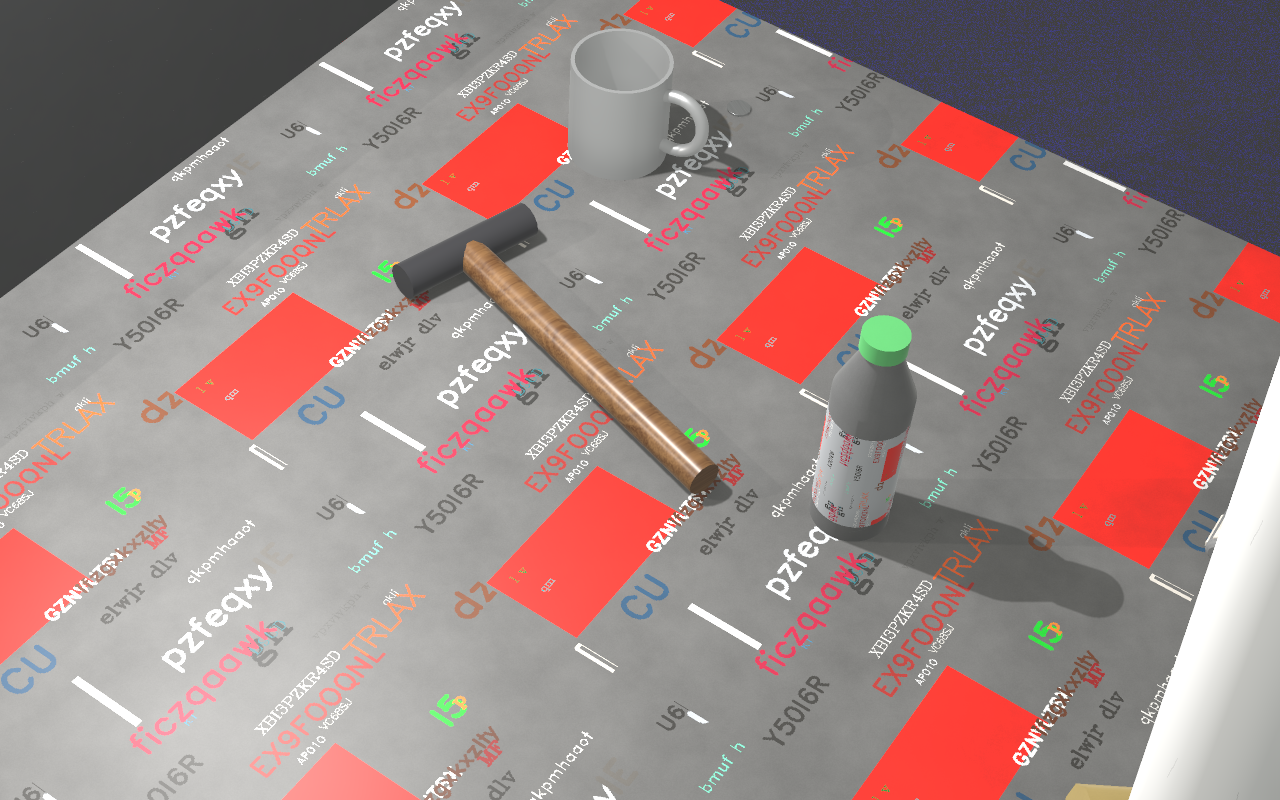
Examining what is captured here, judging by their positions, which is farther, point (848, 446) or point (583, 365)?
point (583, 365)

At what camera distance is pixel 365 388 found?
1341 millimetres

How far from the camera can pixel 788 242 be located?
4.790ft

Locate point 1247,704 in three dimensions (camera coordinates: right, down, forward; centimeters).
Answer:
(24.5, 12.3, 79.1)

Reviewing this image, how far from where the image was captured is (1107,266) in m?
1.461

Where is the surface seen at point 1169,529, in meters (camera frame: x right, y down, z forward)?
(0.350, 0.086, 1.296)

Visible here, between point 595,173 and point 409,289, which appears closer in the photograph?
point 409,289

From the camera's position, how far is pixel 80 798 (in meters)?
1.121

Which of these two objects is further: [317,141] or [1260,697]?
[317,141]

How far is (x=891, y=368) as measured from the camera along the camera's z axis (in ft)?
3.845

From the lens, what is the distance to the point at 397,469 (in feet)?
4.247

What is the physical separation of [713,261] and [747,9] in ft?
4.555

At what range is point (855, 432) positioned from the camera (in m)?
1.198

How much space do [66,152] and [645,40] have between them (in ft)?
1.475

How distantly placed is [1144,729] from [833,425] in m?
0.263

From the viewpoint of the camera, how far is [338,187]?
1.473m

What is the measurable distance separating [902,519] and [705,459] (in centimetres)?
13.6
